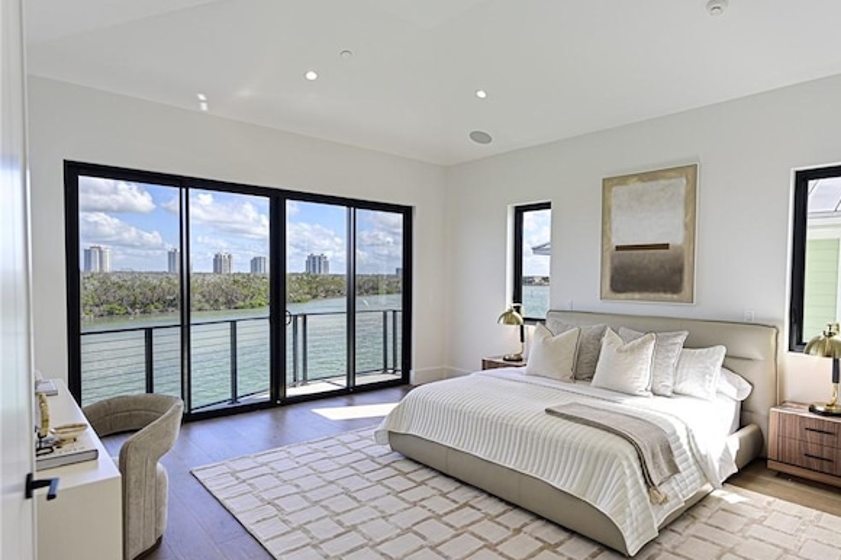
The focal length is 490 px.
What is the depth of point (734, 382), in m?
3.939
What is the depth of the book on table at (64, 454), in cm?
203.1
